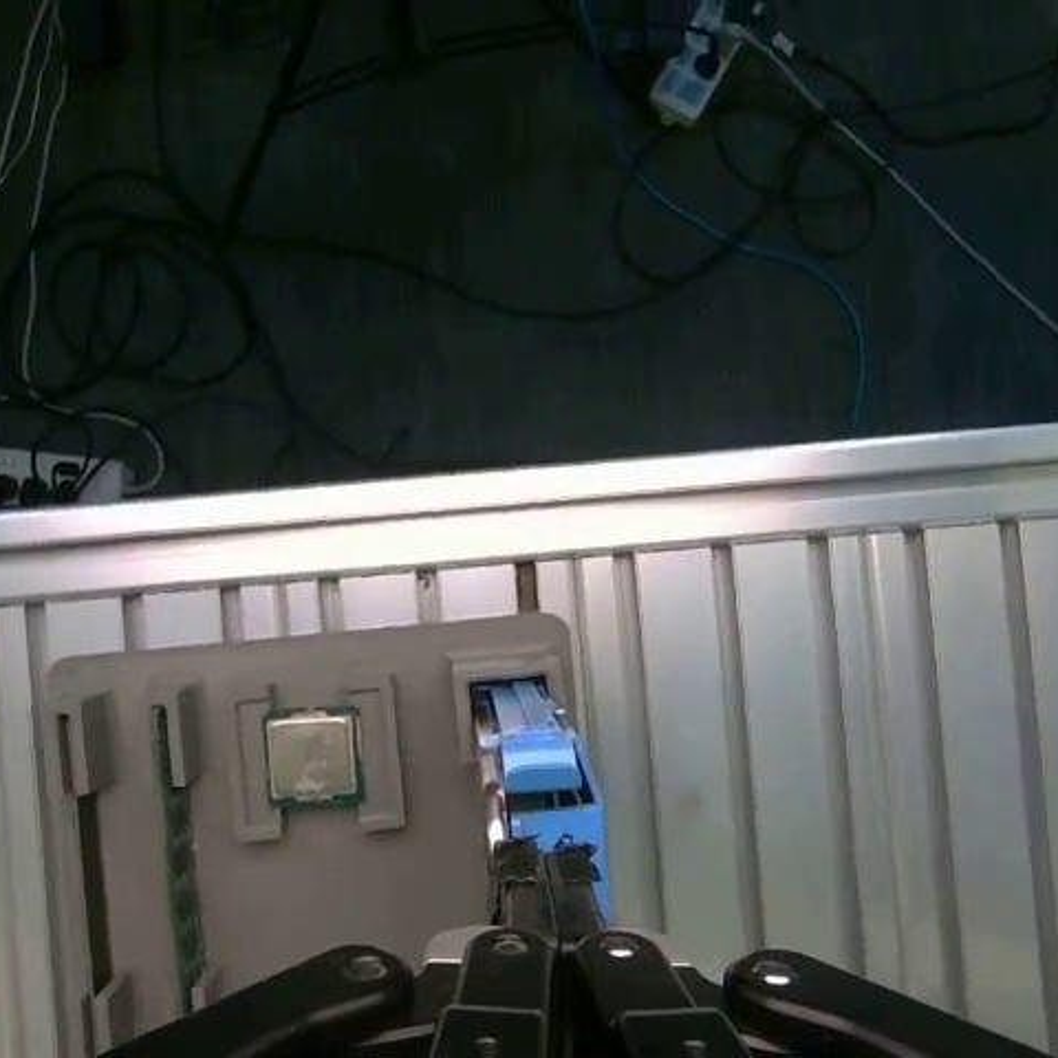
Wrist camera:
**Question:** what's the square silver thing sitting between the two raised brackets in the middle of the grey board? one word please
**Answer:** cpu

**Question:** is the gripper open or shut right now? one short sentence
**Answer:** the gripper looks closed, with its fingertips close together.

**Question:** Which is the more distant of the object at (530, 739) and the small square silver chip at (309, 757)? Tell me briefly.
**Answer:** The small square silver chip is deeper.

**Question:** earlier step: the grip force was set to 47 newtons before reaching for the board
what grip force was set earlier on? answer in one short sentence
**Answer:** the grip force was set to 47 newtons.

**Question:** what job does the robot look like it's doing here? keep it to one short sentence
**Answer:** it seems to be placing or removing computer parts on a grey holder board.

